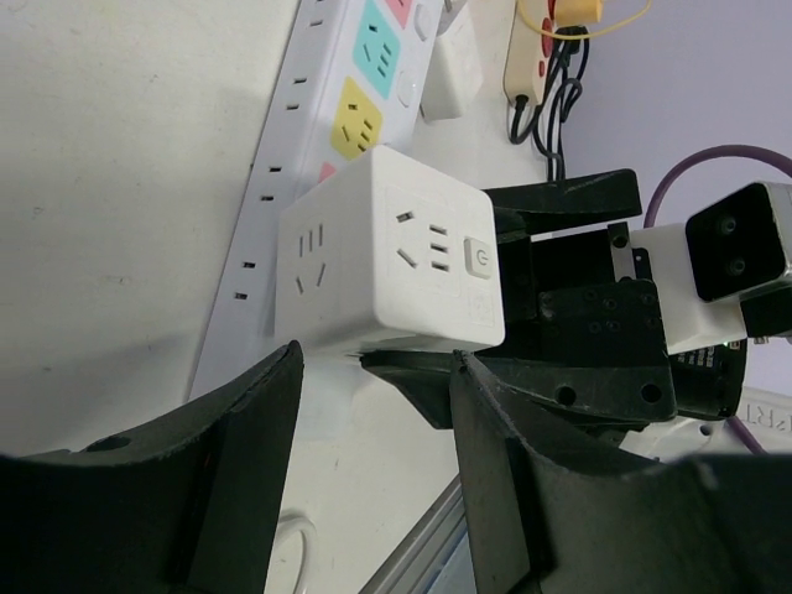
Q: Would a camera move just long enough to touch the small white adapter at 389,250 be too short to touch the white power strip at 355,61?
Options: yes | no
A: yes
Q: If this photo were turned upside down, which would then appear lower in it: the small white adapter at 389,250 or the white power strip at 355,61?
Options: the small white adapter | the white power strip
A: the white power strip
